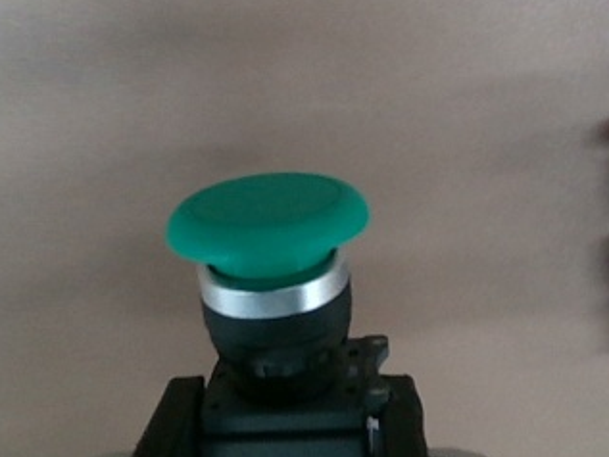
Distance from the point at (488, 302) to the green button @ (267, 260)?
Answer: The straight-line distance between the green button @ (267, 260) and the point at (488, 302) is 12.9 cm.
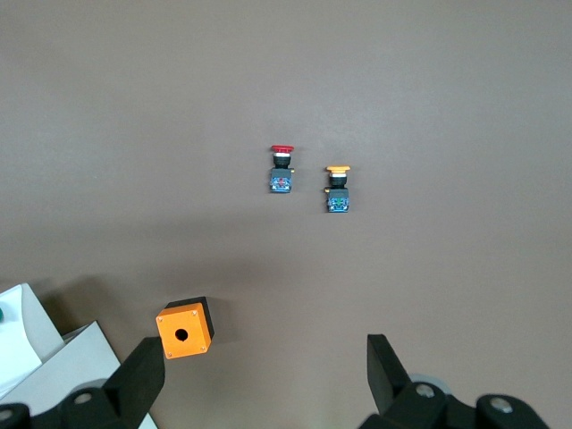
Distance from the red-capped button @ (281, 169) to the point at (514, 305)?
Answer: The straight-line distance between the point at (514, 305) and the red-capped button @ (281, 169) is 49.7 cm.
